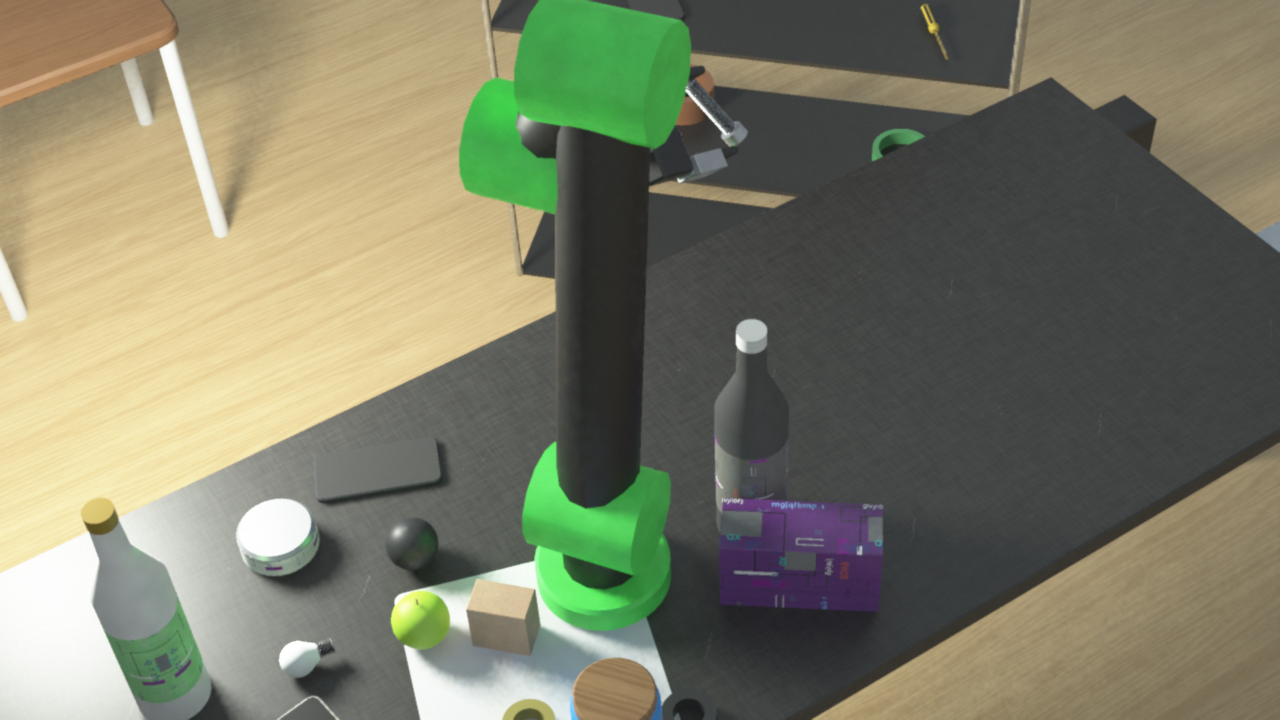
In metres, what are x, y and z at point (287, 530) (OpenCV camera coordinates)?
(-0.380, 0.184, 1.965)

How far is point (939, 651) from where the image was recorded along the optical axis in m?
2.63

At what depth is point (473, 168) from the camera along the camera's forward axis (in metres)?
1.64

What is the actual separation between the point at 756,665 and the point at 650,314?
51.7 centimetres

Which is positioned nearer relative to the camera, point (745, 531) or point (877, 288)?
point (745, 531)

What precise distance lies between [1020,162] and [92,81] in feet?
6.71

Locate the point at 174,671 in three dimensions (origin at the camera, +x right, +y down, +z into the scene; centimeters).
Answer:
(-45.7, 30.6, 179.2)

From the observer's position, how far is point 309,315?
315.4 cm

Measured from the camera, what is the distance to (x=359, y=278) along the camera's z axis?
321.1cm

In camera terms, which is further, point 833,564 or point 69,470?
point 69,470

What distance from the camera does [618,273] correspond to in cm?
163.8

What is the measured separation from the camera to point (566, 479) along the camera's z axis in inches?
70.88

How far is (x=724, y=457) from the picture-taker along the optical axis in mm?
1871

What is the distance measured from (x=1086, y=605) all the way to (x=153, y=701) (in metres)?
1.43

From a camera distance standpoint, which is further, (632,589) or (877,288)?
(877,288)

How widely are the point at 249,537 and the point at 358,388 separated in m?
1.08

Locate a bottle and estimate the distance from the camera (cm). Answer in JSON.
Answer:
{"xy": [751, 426], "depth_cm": 182.3}

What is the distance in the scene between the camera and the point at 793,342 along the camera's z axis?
2.17 metres
